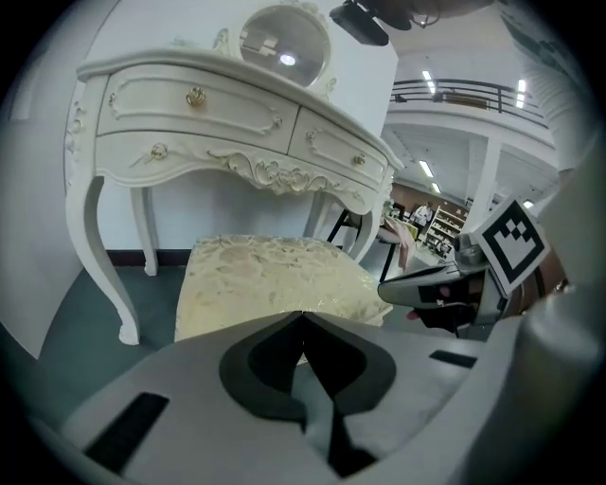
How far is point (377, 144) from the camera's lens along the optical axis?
340 mm

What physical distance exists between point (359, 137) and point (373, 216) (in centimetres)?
30.1

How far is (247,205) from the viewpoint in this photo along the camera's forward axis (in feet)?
2.22

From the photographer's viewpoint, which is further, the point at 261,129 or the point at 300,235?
the point at 300,235

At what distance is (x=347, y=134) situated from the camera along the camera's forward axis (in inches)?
12.09

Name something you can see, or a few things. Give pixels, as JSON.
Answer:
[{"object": "white partition", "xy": [365, 86]}]

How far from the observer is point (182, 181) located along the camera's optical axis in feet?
1.52

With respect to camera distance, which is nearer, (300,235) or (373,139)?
(373,139)

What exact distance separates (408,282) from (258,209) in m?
0.71

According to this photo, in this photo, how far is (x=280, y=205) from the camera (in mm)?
775

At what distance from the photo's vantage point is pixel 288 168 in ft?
0.94

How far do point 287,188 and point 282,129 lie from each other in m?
0.13

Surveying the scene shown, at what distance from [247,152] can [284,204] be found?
0.55 m

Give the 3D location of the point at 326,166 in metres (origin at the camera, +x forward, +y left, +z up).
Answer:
(0.330, -0.061, 0.191)

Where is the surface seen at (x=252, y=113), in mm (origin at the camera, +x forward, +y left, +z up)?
(199, 90, 236)

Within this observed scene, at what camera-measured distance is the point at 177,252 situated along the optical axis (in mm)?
577

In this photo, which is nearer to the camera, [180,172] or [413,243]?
[180,172]

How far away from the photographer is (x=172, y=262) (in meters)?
0.58
